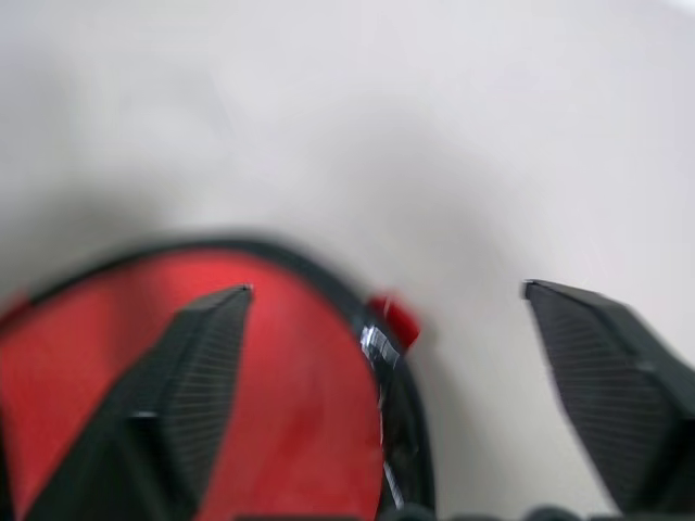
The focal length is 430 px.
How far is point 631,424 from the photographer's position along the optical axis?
0.07 m

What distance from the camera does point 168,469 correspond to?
0.204 feet

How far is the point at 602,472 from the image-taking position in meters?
0.07

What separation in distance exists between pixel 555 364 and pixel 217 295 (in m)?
0.07

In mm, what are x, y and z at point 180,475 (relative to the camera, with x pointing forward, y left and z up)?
(63, 24, -32)

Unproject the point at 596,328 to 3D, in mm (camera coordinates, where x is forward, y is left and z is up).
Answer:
(74, -45, -12)

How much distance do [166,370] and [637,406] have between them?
0.07m

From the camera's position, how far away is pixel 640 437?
2.53 inches

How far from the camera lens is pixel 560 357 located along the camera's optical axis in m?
0.09

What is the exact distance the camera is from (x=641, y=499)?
65 millimetres

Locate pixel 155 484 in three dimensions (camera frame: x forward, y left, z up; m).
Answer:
(0.061, 0.027, -0.033)

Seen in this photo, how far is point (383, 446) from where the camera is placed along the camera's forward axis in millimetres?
135

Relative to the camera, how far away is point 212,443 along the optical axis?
7.4 cm

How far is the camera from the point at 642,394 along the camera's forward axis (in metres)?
0.06

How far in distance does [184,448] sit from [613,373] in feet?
0.23

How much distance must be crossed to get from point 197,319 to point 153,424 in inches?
0.83

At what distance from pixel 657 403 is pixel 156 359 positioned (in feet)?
0.25
